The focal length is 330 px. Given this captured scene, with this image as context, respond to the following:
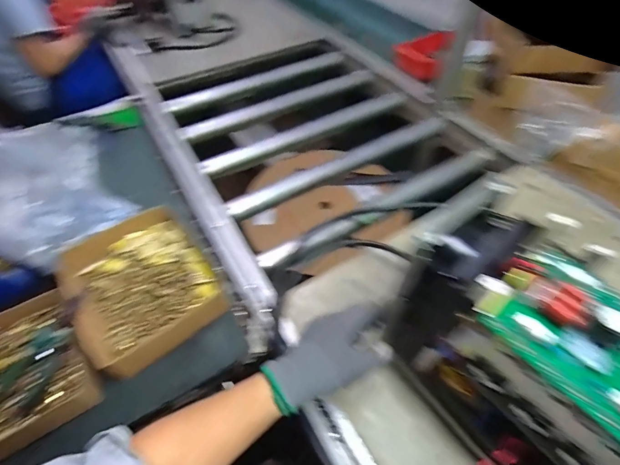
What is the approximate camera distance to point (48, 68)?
3.355ft

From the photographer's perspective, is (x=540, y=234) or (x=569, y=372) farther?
(x=540, y=234)

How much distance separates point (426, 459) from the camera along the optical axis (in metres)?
0.390

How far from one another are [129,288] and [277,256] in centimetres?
24.2

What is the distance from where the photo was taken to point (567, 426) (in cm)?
29.6

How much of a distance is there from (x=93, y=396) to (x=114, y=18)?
1304 mm

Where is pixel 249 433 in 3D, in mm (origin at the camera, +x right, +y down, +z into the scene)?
(-62, 204, 337)

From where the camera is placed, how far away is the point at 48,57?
39.24 inches

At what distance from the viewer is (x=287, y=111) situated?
0.965 metres

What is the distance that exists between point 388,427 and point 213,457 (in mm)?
220

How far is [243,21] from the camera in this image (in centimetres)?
119.3

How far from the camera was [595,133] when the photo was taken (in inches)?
23.41

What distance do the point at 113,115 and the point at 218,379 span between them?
681 mm

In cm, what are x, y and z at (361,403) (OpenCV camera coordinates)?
(6.9, 22.8, 44.5)

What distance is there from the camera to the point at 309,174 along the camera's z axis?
74.1cm

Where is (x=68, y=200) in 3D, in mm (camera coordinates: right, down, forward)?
(-390, -51, 538)

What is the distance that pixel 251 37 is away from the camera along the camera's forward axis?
121.2cm

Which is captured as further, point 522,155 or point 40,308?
point 522,155

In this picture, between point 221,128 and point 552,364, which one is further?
point 221,128

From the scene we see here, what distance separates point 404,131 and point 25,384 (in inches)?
32.71

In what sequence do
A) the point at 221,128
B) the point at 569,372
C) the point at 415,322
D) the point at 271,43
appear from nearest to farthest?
the point at 569,372
the point at 415,322
the point at 221,128
the point at 271,43

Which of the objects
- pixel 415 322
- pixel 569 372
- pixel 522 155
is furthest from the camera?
pixel 522 155

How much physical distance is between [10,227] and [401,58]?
1.029 m
